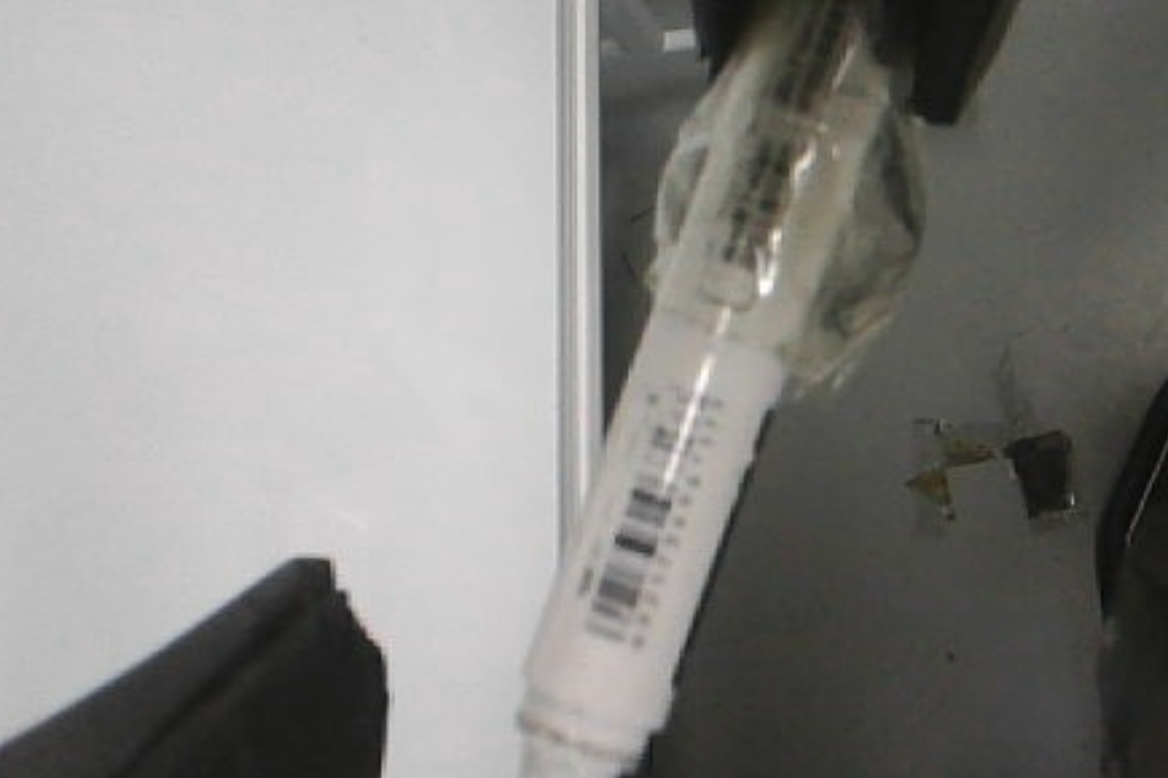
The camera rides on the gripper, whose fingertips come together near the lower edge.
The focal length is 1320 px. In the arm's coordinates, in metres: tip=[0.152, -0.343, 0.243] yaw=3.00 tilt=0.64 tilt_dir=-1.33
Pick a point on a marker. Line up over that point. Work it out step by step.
Marker: at (672, 503)
Going straight down, the gripper lands at: (1030, 692)
Offset right in the image ≈ -0.008 m
Offset up in the image ≈ 0.022 m
Image right, in the arm's axes = (cos(yaw), sin(yaw)) = (cos(3.00), sin(3.00)) = (-0.990, 0.141)
Image up, in the arm's axes = (-sin(yaw), cos(yaw)) = (-0.141, -0.990)
Move = offset right · image right + offset up · image up = -0.008 · (-0.990, 0.141) + 0.022 · (-0.141, -0.990) = (0.005, -0.023) m
Goal = tip + move = (0.152, -0.343) + (0.005, -0.023) = (0.157, -0.366) m
Distance to move = √(0.005² + (-0.023)²) = 0.024 m
Lined up to begin with (within 0.02 m)? 0.024 ≥ 0.02, so no
